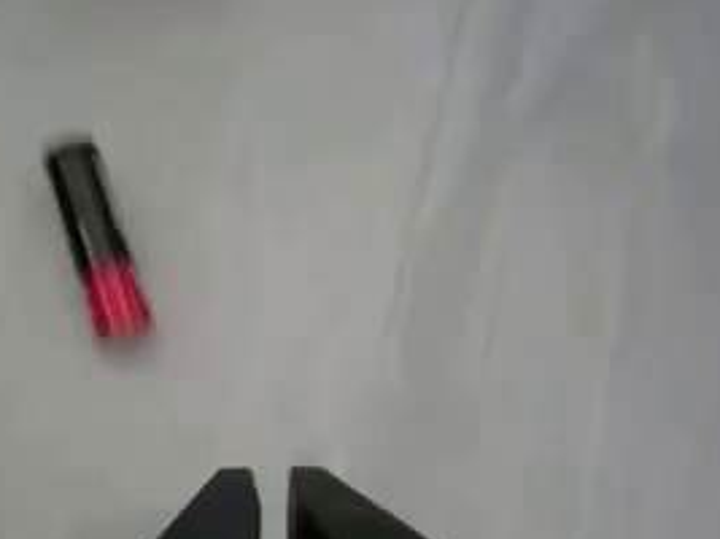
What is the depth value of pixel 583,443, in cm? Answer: That's 22.8 cm.
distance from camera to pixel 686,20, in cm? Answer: The camera is 27.5 cm from pixel 686,20.
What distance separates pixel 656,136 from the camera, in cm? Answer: 26.1 cm.
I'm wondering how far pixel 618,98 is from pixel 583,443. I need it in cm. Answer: approx 9.7 cm
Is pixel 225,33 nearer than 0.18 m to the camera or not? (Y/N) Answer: N
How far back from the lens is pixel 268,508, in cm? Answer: Its depth is about 20.4 cm.
